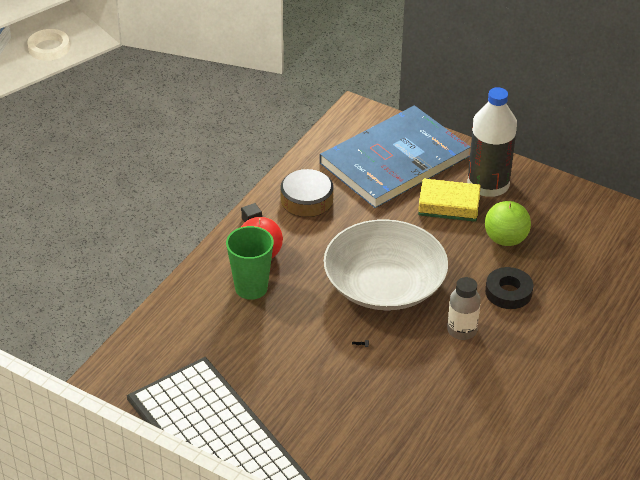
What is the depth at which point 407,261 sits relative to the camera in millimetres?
2326

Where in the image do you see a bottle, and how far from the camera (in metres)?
(464,309), 2.172 metres

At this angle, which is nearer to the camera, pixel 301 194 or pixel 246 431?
pixel 246 431

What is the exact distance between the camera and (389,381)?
2.157m

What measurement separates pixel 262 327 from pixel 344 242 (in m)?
0.197

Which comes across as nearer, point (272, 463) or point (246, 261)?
point (272, 463)

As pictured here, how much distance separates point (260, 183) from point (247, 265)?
28.6 centimetres

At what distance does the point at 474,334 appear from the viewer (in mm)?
2220

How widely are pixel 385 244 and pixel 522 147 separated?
582 millimetres

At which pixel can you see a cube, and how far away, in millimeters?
(250,212), 2379 millimeters

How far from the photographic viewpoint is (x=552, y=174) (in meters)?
2.488

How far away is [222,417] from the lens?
2.084m

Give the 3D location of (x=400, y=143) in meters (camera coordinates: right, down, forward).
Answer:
(0.134, -0.161, 2.511)

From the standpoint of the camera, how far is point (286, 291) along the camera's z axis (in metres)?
2.287

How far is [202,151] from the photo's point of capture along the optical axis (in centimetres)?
365.6

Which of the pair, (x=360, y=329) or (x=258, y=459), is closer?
(x=258, y=459)

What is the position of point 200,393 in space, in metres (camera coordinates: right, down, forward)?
(-0.168, 0.216, 2.117)

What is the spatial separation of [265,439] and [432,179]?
1.926 feet

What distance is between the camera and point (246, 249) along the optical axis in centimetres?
227.3
